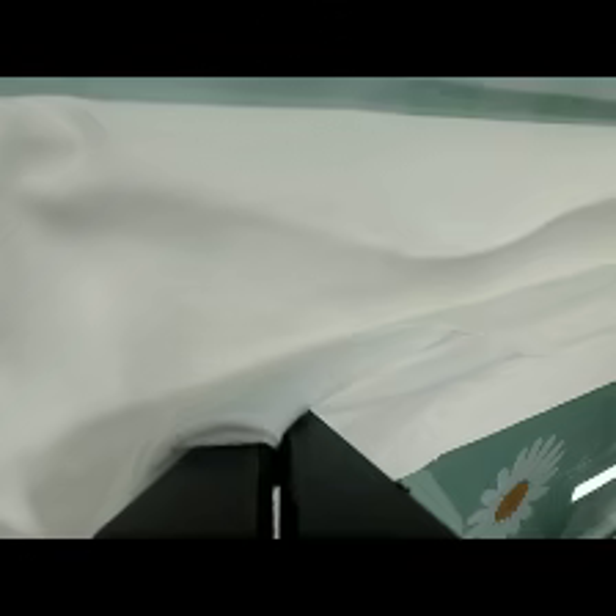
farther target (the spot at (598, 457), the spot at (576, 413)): spot at (598, 457)
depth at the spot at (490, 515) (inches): 19.3
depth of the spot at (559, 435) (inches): 19.6
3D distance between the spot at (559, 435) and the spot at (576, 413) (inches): 0.8
